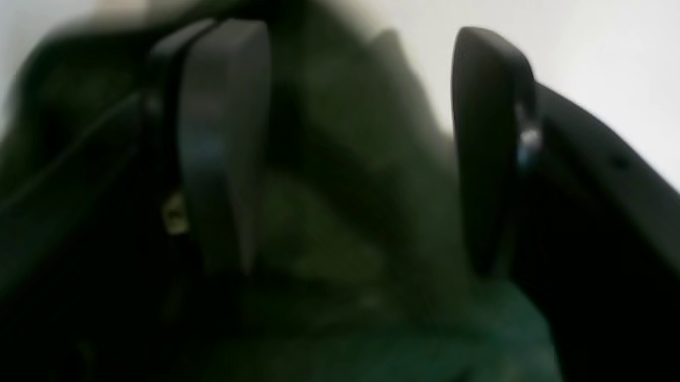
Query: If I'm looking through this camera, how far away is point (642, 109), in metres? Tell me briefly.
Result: Point (642, 109) sits 0.154 metres from the camera.
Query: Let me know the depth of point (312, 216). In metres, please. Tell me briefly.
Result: Measured from the camera, point (312, 216) is 0.150 metres away.
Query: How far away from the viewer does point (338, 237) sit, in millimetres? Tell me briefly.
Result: Point (338, 237) has a depth from the camera of 151 millimetres.
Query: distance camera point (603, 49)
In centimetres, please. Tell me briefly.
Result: In this image, the depth of point (603, 49) is roughly 15.1 centimetres.
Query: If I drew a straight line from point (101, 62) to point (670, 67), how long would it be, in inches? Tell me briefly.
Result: Straight-line distance, point (101, 62) to point (670, 67): 5.9 inches.
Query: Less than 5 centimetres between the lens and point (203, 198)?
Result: No
